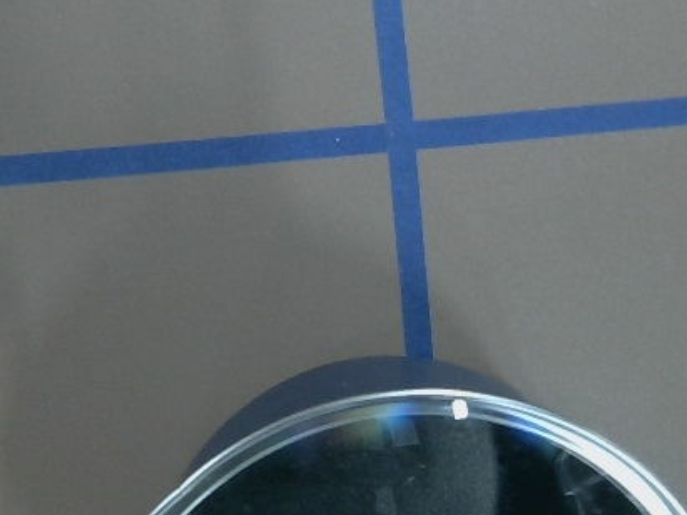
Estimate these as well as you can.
Seen from the camera, which is farther off, the spot at pixel [649, 326] or the spot at pixel [437, 390]?
It would be the spot at pixel [649, 326].
Is the spot at pixel [254, 87] nearer than 20 in to the camera or not? True or false?
True.
How far is the spot at pixel [649, 326] located from the spot at pixel [206, 244]?
Somewhere around 6.4 in.
How far back from the lens is the spot at pixel [452, 171]?
I'd say 10.8 in.
